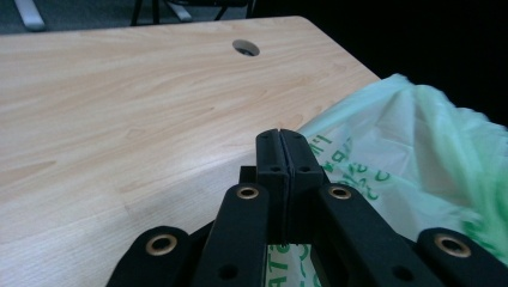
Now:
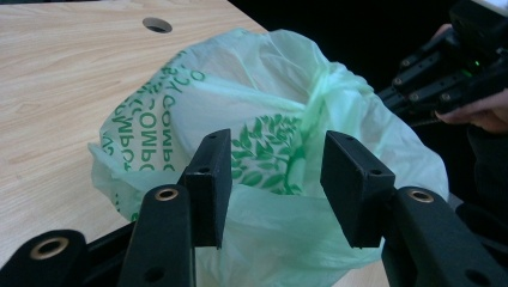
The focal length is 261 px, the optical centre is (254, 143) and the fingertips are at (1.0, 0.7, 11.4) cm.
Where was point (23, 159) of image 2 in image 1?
[130, 188]
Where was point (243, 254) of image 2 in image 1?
out of view
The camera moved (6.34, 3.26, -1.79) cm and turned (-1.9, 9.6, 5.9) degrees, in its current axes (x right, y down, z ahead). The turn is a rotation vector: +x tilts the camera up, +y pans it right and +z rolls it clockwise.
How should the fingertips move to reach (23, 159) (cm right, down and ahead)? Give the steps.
Match in image 1: (130, 188)
Lens distortion: small
Corrected for the turn = (130, 188) rotated by (1.9, -9.6, -5.9) degrees = (78, 199)
Disparity in x = 78 - 23 = 55 px
Pixels from centre = 78 - 254 = -176 px
Depth = (focal length * move right - pixels from centre * move ahead) / disparity = (261 * 6.34 - (-176) * (-1.79)) / 55 = (1654.74 - 315.04) / 55 = 1339.7 / 55 = 24.4 cm
Right of the camera ~ -21.8 cm
Down from the camera ~ 1.5 cm
Offset = (right, down, depth) - fingertips = (-21.8, 1.5, 24.4) - (1.0, 0.7, 11.4) = (-22.8, 0.8, 13.0) cm
Would the fingertips close on that exact spot? no
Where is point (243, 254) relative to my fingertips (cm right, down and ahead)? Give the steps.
Match in image 1: out of view, so can't triangulate
Estimated depth ~ 10.9 cm
Right of the camera = (x - centre x) * depth / focal length = (243 - 254) * 10.9 / 261 = -0.5 cm
Down from the camera = (y - centre y) * depth / focal length = (254 - 143) * 10.9 / 261 = 4.6 cm
Offset = (right, down, depth) - fingertips = (-0.5, 4.6, 10.9) - (1.0, 0.7, 11.4) = (-1.5, 3.9, -0.5) cm
Would the fingertips close on that exact spot? no
